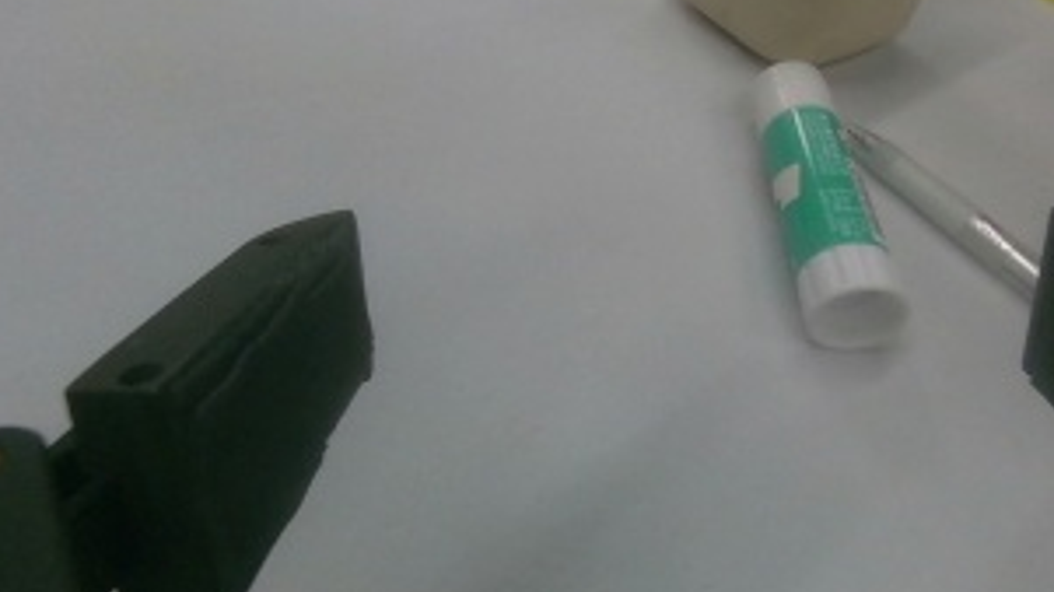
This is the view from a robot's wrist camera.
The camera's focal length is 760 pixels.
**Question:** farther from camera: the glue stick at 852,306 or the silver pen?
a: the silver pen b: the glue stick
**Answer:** a

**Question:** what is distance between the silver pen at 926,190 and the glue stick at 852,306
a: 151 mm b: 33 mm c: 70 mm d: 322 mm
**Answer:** c

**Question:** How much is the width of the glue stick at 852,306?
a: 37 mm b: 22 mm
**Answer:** b

